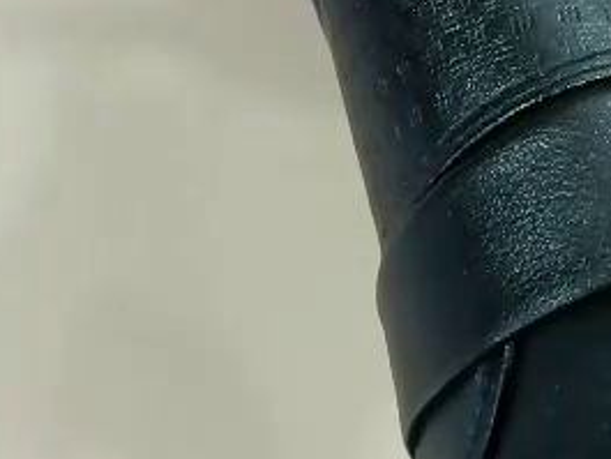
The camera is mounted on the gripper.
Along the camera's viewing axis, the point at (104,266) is 35.4 centimeters out.
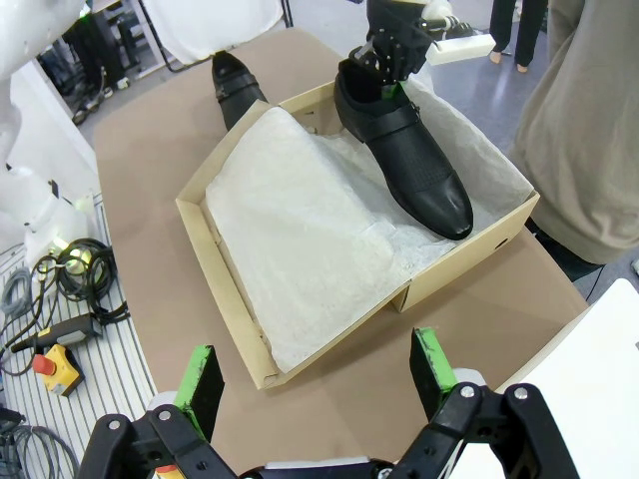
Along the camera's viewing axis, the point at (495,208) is 47.4 centimeters out.
